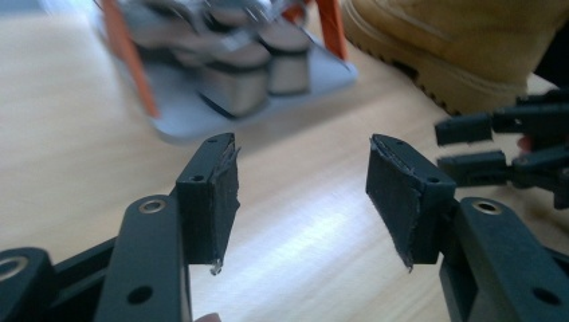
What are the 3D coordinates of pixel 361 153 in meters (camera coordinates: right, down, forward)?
(0.074, -0.007, 0.277)

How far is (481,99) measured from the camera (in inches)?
12.09

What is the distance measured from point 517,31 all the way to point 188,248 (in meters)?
0.341

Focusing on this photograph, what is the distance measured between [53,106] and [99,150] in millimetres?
76

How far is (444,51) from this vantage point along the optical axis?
32.0 cm

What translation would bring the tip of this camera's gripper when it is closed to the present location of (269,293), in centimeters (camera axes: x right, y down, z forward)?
(-1.4, 8.8, 7.5)

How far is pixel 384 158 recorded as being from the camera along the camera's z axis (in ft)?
0.317

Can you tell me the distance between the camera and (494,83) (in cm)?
30.0

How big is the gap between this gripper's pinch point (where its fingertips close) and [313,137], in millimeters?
176

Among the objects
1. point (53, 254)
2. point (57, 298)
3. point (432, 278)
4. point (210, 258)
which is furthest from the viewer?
point (432, 278)

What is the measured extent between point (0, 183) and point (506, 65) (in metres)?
0.445

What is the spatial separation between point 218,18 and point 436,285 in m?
0.372

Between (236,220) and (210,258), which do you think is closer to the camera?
(210,258)

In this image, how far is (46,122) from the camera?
0.813ft

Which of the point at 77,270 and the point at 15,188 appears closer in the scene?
the point at 77,270

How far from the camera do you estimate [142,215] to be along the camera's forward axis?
0.233 feet

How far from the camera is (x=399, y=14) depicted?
0.347 meters

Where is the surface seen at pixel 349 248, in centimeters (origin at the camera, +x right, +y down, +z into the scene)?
(4.7, 6.4, 21.1)

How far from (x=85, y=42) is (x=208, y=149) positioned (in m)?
0.339

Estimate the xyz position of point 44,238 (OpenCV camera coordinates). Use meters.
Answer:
(-0.154, 0.050, 0.186)

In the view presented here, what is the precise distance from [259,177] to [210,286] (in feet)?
0.302

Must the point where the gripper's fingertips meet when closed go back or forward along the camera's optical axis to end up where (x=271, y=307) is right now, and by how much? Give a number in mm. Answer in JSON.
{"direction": "forward", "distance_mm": 70}

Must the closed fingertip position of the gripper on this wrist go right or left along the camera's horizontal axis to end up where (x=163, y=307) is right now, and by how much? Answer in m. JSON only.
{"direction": "left", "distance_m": 0.025}

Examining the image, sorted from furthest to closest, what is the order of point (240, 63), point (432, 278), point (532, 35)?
point (532, 35), point (240, 63), point (432, 278)

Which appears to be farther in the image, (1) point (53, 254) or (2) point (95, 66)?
(2) point (95, 66)

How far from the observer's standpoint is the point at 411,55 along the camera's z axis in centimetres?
36.0

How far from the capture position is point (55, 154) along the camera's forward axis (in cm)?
22.8
